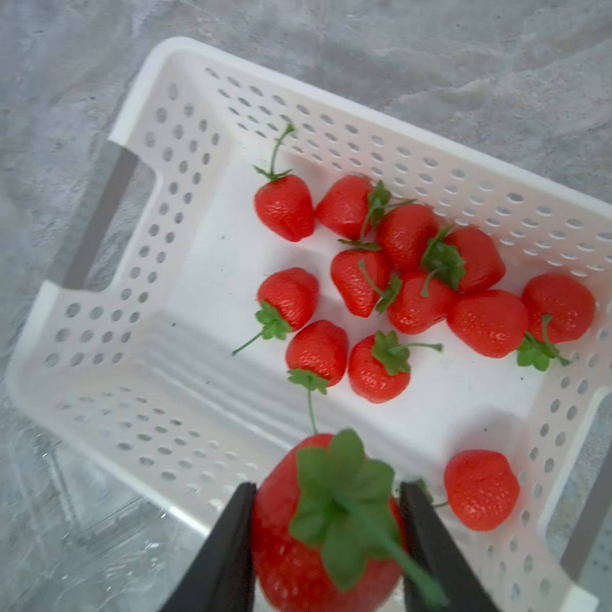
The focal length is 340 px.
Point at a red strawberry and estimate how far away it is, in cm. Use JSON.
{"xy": [283, 200], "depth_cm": 22.6}
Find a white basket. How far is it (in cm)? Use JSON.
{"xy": [126, 373], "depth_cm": 25.6}
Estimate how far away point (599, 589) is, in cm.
14.4
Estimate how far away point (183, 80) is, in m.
0.208
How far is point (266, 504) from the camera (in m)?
0.076
